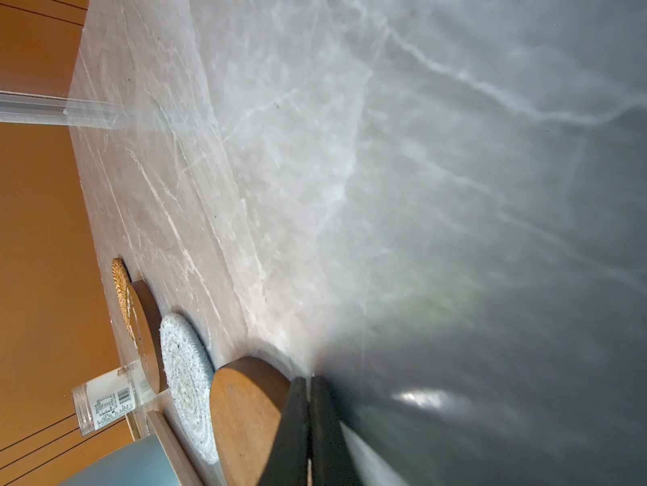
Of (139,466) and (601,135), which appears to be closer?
(601,135)

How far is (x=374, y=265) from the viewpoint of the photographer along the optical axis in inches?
2.84

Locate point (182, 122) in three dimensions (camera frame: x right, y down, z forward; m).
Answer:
(-0.074, -0.059, 0.138)

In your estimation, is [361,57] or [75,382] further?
[75,382]

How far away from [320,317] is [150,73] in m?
0.17

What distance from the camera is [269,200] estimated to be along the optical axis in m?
0.10

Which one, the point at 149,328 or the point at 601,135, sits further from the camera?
the point at 149,328

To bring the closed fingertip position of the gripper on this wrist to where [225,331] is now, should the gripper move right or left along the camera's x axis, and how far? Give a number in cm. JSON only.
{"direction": "left", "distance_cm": 4.9}

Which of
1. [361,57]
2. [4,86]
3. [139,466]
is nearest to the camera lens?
[361,57]

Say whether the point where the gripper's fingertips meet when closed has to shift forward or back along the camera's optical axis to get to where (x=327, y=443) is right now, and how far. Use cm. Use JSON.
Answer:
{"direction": "back", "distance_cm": 2.9}

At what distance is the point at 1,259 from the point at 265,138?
734 mm

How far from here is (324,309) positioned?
0.09 metres

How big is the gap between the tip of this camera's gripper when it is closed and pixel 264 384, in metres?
0.02

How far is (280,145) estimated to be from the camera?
3.49 inches

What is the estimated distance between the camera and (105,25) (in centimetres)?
20.5

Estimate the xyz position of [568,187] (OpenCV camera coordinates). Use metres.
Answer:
(0.038, -0.008, 0.044)

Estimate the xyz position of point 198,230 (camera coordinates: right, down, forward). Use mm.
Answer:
(-70, -7, 150)

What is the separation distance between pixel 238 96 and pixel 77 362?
784 mm

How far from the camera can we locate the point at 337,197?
7.6cm

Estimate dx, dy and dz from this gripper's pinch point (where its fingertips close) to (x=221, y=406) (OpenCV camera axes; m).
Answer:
(-0.048, 0.031, 0.045)

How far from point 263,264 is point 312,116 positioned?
0.186ft

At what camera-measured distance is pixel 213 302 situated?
154 mm

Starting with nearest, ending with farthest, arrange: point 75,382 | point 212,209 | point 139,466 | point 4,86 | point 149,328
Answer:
point 212,209
point 149,328
point 139,466
point 4,86
point 75,382

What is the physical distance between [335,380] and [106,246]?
1.591 feet

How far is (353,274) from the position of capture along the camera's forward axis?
0.255ft

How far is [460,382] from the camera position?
0.06 metres

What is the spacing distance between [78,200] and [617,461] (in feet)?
2.59
